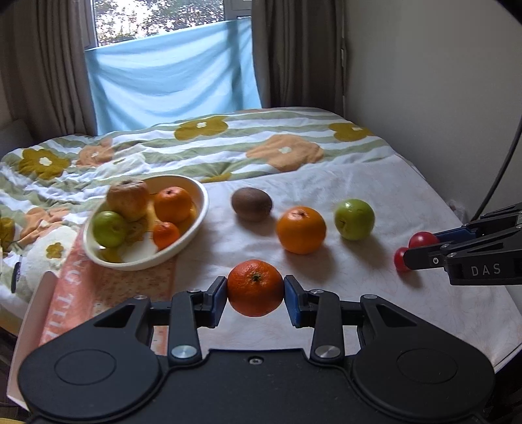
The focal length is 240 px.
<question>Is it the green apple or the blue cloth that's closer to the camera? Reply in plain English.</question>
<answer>Looking at the green apple and the blue cloth, the camera sits closer to the green apple.</answer>
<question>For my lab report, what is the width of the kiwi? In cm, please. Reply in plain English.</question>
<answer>Side to side, the width of the kiwi is about 5.8 centimeters.</answer>
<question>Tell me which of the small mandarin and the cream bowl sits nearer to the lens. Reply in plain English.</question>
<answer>For the small mandarin versus the cream bowl, closer to the camera is the small mandarin.</answer>
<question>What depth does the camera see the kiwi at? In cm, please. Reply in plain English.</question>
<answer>The camera is separated from the kiwi by 33.0 centimeters.</answer>
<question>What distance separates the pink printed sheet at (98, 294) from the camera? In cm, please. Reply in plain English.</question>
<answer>The camera sees the pink printed sheet at a depth of 25.9 centimeters.</answer>
